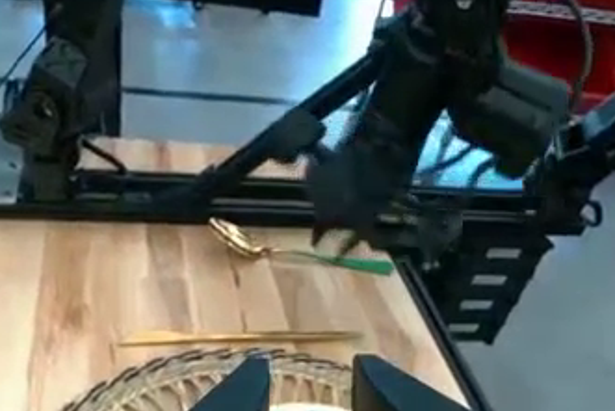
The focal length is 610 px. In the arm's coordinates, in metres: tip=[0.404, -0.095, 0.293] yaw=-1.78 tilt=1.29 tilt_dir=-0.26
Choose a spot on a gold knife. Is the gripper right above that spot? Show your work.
Gold knife: pixel (238, 337)
Going straight down, the gripper lands: below the picture
Offset right in the picture ~ 0.014 m
Offset up in the picture ~ 0.324 m
Picture right, in the arm's axes = (cos(yaw), sin(yaw)) = (cos(-1.78), sin(-1.78)) = (-0.208, -0.978)
Picture up, in the arm's axes = (-sin(yaw), cos(yaw)) = (0.978, -0.208)
Move = offset right * picture right + offset up * picture up = 0.014 * (-0.208, -0.978) + 0.324 * (0.978, -0.208) = (0.314, -0.081) m
Goal = tip + move = (0.404, -0.095) + (0.314, -0.081) = (0.718, -0.176) m
Distance to move = sqrt(0.314**2 + (-0.081)**2) = 0.324 m
Lined up (within 0.02 m)? 0.324 >= 0.02, so no
